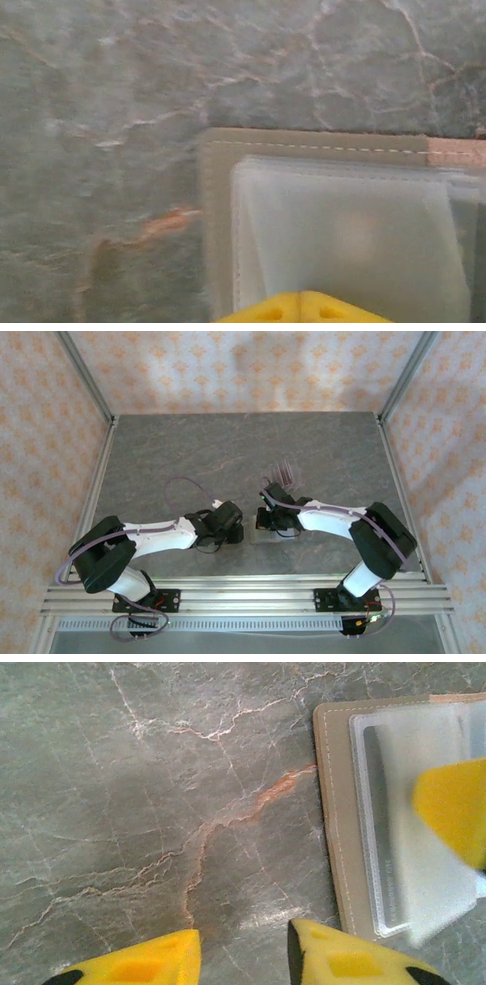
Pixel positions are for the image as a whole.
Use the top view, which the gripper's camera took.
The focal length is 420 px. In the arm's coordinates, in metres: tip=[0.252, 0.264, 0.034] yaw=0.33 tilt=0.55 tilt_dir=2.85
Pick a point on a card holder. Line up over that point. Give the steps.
Card holder: pixel (320, 142)
Where the gripper would land: (328, 286)
Gap right in the picture ≈ -0.002 m
Gap up in the picture ≈ 0.037 m
Picture right, in the arm's axes = (cos(yaw), sin(yaw)) = (cos(0.33), sin(0.33)) = (0.946, 0.324)
Picture up, in the arm's axes = (-sin(yaw), cos(yaw)) = (-0.324, 0.946)
Move = gap right × picture right + gap up × picture up = -0.002 × (0.946, 0.324) + 0.037 × (-0.324, 0.946) = (-0.014, 0.034) m
New position = tip + move = (0.252, 0.264) + (-0.014, 0.034) = (0.238, 0.298) m
Distance to move = √((-0.014)² + 0.034²) = 0.037 m
Already lined up (within 0.02 m)? 0.037 ≥ 0.02, so no
